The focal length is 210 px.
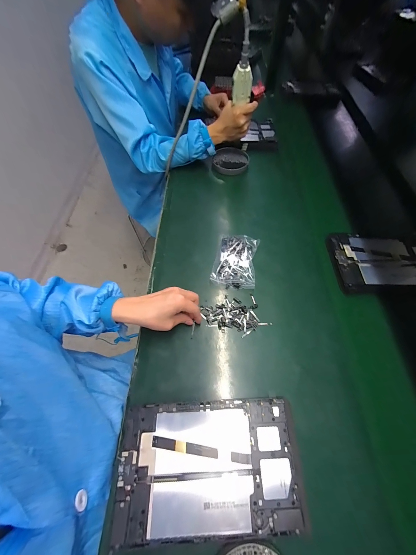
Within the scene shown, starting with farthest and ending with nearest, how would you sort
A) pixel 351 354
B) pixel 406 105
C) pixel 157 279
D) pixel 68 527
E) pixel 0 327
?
pixel 406 105 → pixel 157 279 → pixel 351 354 → pixel 68 527 → pixel 0 327

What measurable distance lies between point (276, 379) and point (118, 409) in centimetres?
26.9

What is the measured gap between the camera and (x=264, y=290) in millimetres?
453

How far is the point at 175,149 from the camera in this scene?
609 millimetres

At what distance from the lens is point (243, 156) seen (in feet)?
2.25

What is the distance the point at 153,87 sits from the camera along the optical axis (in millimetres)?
648

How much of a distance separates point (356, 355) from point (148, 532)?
16.58 inches

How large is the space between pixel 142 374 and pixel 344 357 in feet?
1.22

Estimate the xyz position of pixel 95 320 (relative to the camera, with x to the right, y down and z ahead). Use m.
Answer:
(-0.170, 0.069, 0.334)

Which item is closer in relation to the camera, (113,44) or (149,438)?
(149,438)

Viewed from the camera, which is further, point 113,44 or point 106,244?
point 106,244

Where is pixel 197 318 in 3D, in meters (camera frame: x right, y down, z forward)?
(-0.018, 0.081, 0.400)

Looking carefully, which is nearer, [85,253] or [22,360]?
[22,360]

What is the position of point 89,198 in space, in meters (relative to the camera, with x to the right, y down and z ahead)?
(-0.885, -0.582, 1.683)

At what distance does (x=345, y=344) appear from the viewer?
0.40 metres

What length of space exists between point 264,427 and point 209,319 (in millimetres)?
199

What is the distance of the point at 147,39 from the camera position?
647 millimetres

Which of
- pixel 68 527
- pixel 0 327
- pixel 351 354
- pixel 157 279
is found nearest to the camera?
pixel 0 327

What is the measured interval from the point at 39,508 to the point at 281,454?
10.96 inches

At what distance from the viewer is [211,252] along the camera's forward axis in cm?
54.0

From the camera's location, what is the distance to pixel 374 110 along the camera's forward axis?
1.12m

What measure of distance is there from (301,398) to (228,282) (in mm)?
251

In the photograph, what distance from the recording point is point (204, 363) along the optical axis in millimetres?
384
